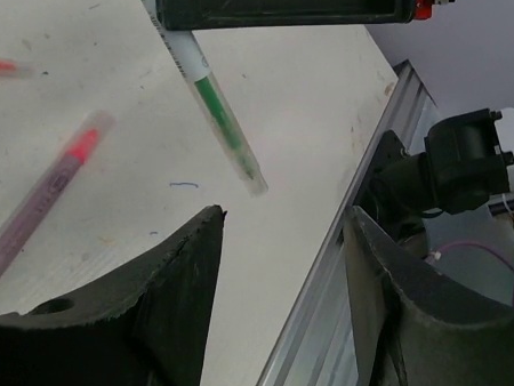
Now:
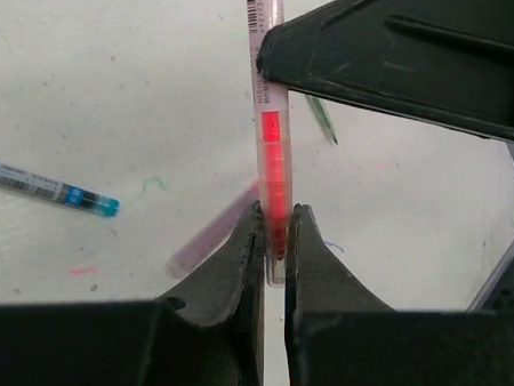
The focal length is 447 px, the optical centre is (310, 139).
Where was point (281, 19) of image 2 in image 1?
moved
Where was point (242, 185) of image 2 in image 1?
[50, 154]
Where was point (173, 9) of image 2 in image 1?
out of view
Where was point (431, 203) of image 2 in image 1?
[289, 105]
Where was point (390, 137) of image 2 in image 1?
[230, 47]
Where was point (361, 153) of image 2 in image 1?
hidden
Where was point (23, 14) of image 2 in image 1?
out of view
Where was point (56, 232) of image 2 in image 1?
out of view
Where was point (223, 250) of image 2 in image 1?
on the gripper
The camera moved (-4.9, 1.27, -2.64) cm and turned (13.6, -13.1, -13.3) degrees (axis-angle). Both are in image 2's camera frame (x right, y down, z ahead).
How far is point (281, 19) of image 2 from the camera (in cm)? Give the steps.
In image 1: it moved, so can't triangulate
Estimated depth ≈ 12.4 cm
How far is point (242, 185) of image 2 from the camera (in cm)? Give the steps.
In image 1: (50, 154)
Lens distortion: small
With the camera's turn undone = (50, 154) rotated by (-13.6, 13.1, 13.3) degrees = (160, 210)
Parallax in x = 160 - 242 = -82 px
Pixels from centre = 160 - 310 = -150 px
Depth = (focal length · move right - pixels from centre · move ahead) / parallax = (447 · (-4.9) - (-150) · (-2.64)) / (-82) = (-2190.3 - 396) / (-82) = -2586.3 / (-82) = 31.5 cm
